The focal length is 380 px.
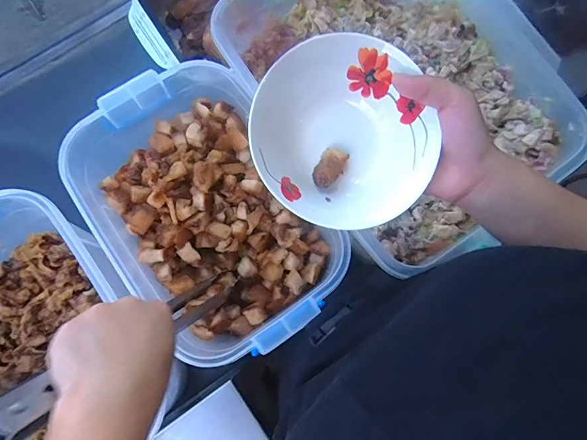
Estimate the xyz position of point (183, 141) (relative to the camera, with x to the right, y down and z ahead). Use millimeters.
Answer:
(-148, -105, 522)

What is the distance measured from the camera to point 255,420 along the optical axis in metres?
0.43

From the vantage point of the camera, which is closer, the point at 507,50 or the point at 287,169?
the point at 287,169

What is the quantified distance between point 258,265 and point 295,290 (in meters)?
0.06

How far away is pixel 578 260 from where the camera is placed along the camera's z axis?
22.5cm

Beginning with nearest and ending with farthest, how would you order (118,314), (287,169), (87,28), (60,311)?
1. (118,314)
2. (287,169)
3. (60,311)
4. (87,28)

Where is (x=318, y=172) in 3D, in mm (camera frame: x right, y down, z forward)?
(21, -40, 324)

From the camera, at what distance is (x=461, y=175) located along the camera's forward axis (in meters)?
0.30

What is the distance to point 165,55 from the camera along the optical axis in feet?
2.00

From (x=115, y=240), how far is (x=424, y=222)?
1.207 ft

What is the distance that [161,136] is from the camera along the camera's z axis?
0.52 meters

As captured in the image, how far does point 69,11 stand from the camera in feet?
5.16

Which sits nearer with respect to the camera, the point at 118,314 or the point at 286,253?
the point at 118,314

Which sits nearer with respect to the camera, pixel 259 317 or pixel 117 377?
pixel 117 377

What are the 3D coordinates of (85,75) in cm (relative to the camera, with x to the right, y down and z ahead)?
(-37.8, -26.1, 71.3)

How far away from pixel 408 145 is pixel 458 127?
0.04 m

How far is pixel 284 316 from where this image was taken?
417 mm

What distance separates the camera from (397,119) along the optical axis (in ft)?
1.05

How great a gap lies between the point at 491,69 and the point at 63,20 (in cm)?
169.7

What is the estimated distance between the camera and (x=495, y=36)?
1.517 feet

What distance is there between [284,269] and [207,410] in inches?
7.71

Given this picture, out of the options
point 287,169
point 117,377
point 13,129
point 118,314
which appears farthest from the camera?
point 13,129

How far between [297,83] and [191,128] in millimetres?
244
